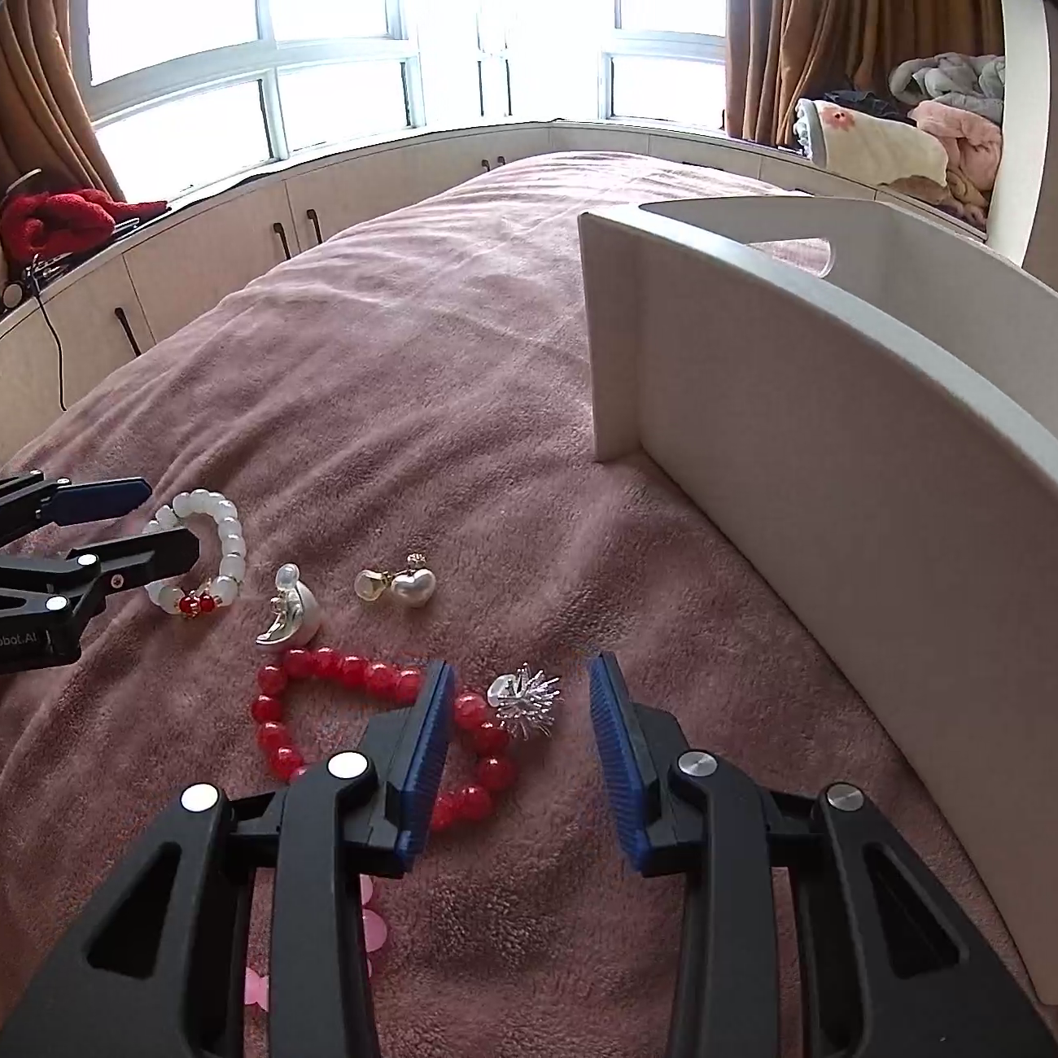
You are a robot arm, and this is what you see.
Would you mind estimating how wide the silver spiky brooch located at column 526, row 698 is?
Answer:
It's about 19mm across.
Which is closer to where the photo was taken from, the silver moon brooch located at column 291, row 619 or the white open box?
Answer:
The white open box, by the look of it.
